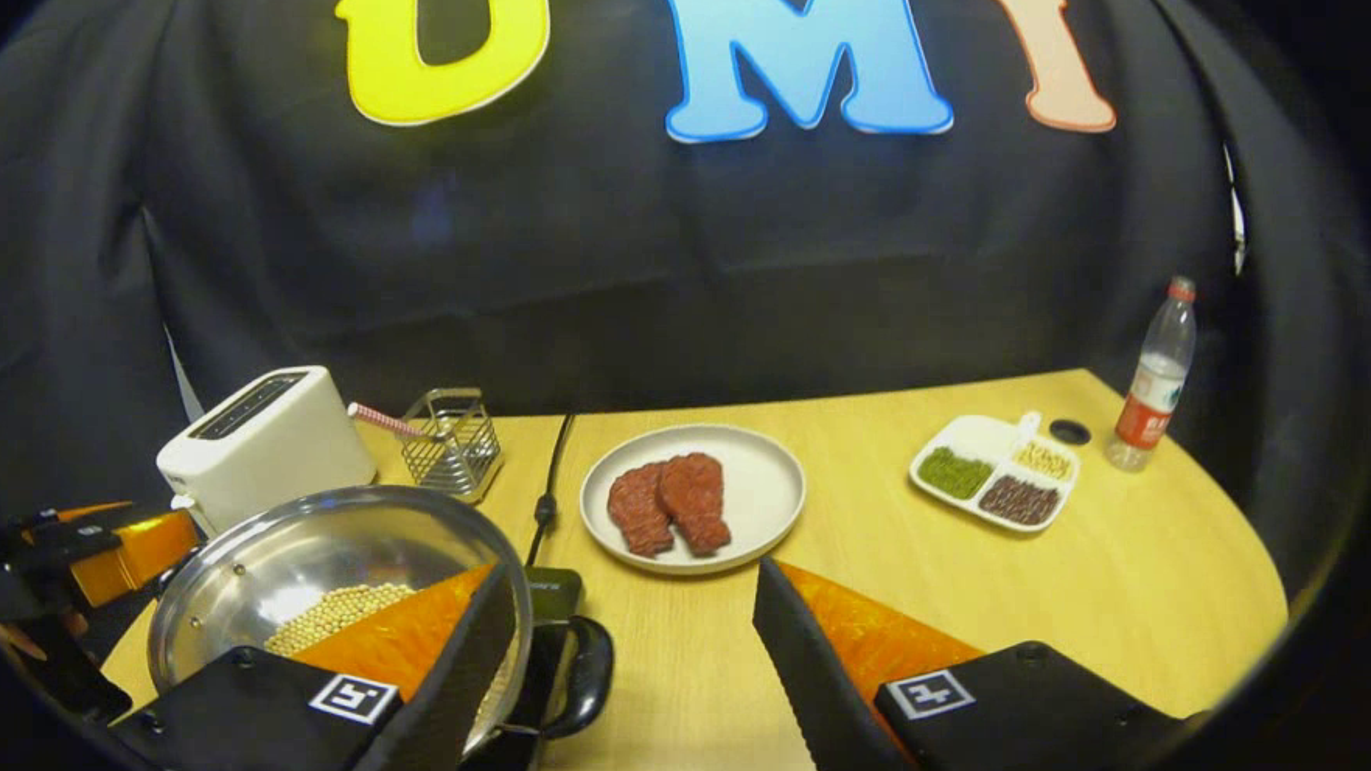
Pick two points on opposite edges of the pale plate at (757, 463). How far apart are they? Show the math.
Physical size ~ 20.5 cm
Edge pixels: (580, 499), (804, 499)
Size in pixels = 804 - 580 = 224 px
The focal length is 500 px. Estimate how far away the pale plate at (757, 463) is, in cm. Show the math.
Depth = focal length * physical size / size in pixels = 500 * 20.5 / 224 = 45.8 cm
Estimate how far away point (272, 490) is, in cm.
36.0
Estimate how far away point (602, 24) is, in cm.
46.0
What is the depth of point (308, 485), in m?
0.41
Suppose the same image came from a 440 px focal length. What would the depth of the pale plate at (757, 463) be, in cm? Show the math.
Depth = focal length * physical size / size in pixels = 440 * 20.5 / 224 = 40.3 cm
